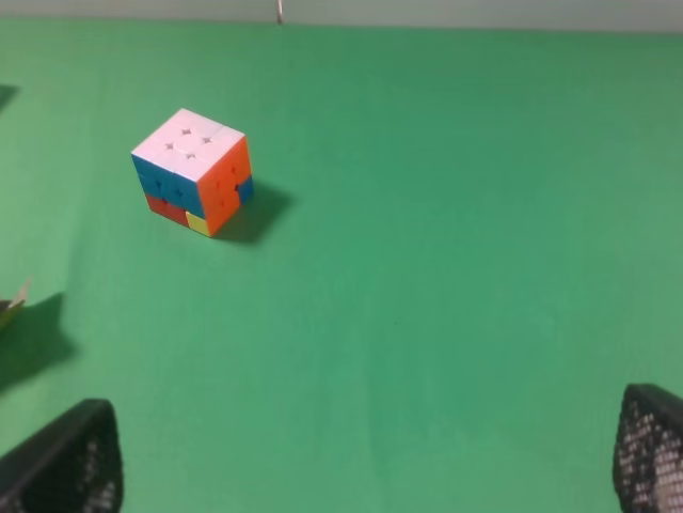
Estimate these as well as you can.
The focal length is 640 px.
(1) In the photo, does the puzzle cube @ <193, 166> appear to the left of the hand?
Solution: yep
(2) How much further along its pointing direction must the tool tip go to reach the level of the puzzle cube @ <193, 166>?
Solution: 32.4 cm along the approach axis.
